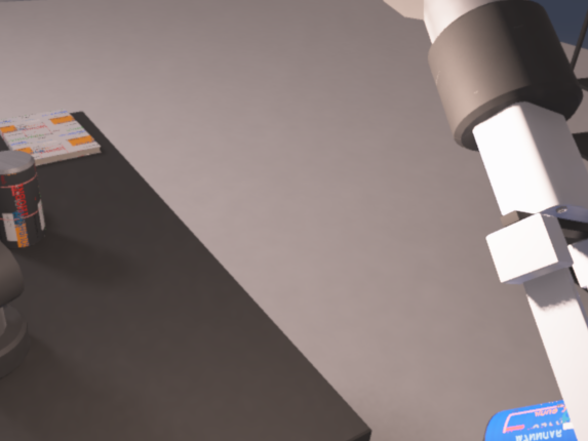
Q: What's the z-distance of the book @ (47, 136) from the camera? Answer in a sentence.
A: The scene depth at the book @ (47, 136) is 106.5 centimetres.
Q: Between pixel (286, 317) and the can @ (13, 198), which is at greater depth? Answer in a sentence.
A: Between pixel (286, 317) and the can @ (13, 198), the more distant from the lens is pixel (286, 317).
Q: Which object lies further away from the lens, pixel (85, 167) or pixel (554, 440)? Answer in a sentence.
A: Ranking pixel (85, 167) and pixel (554, 440) by depth, the farther comes out as pixel (85, 167).
